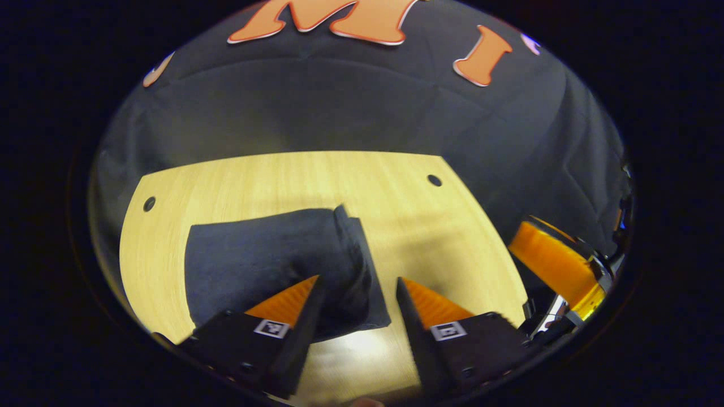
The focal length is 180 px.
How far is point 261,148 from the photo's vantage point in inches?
17.35

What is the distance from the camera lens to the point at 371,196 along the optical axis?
465 millimetres

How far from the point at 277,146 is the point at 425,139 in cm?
48.0

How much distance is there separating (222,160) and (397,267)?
0.592 metres

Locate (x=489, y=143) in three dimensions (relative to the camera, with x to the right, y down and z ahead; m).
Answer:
(0.526, -0.305, 0.566)

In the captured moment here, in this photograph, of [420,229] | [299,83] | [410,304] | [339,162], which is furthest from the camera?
[339,162]

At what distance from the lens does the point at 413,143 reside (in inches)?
22.43

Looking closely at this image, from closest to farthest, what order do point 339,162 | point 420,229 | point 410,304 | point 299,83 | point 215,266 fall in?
point 410,304, point 215,266, point 299,83, point 420,229, point 339,162

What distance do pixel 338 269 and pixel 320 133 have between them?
1.318 feet

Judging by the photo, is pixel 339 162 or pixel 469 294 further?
pixel 339 162

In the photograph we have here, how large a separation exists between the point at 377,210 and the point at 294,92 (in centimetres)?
38.3

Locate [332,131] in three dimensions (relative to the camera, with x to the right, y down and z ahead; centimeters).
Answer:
(-8.2, -24.6, 46.3)

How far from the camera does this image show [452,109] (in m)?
0.432

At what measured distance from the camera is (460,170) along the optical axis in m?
0.692

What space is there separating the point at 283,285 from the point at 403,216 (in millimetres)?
328

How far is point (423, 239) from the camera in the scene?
0.410m

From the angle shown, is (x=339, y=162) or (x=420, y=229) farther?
(x=339, y=162)

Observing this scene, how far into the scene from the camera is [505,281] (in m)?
0.355

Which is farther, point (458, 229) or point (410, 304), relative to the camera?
point (458, 229)

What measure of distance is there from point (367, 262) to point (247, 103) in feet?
1.573

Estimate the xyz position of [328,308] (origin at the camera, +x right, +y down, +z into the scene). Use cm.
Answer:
(-5.0, 17.0, 22.8)

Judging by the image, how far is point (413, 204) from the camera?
0.479 m

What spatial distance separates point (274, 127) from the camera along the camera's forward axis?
0.392 meters
